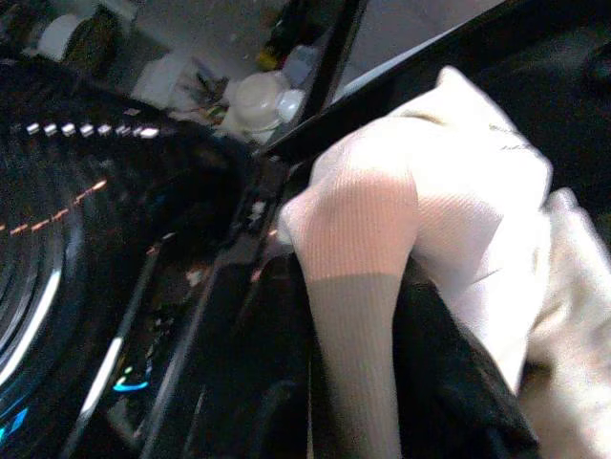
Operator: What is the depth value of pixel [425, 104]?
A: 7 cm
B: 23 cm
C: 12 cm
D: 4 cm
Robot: C
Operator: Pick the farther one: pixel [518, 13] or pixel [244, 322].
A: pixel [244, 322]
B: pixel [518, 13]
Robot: B
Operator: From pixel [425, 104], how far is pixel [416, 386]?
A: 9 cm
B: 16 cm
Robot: A
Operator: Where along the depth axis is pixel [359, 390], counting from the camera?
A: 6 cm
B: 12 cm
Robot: A
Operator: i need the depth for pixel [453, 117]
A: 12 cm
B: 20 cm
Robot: A
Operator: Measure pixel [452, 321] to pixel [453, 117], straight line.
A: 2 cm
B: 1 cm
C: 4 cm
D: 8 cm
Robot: D
